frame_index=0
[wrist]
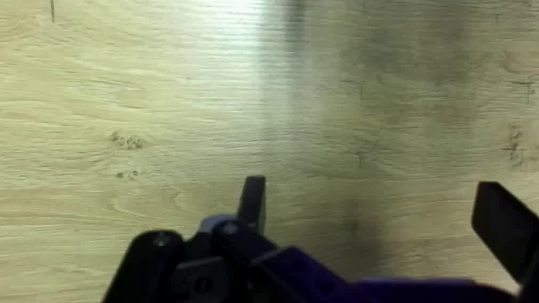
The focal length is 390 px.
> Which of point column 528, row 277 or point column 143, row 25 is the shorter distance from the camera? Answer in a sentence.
Point column 528, row 277 is in front.
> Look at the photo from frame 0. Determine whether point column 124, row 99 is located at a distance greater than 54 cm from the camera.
nope
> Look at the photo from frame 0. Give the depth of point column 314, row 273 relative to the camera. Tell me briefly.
8.9 cm, roughly.
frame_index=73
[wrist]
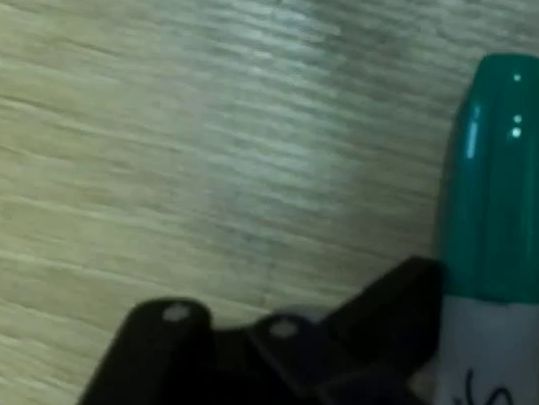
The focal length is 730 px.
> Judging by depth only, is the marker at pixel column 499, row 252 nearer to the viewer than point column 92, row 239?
yep
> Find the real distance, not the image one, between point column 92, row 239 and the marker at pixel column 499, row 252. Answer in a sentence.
I'd say 9.1 cm.
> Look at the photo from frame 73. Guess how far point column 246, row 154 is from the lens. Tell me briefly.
16.9 cm from the camera.
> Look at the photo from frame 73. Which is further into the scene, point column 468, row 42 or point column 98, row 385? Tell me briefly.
point column 468, row 42
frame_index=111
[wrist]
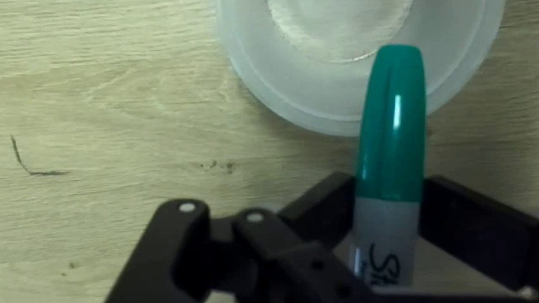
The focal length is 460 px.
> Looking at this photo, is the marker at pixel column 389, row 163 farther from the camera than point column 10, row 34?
nope
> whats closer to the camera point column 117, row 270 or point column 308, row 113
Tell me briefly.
Point column 308, row 113, it seems.
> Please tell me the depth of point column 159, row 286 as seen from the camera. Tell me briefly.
9.7 cm or so.
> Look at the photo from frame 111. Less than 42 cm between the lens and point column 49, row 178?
yep
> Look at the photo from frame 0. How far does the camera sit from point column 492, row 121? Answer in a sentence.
It's roughly 33.8 cm from the lens.
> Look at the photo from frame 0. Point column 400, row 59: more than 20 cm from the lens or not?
yep
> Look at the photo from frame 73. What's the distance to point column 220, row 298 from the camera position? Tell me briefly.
16.7 cm, roughly.
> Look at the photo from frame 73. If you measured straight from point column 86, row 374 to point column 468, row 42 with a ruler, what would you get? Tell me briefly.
~11.5 cm
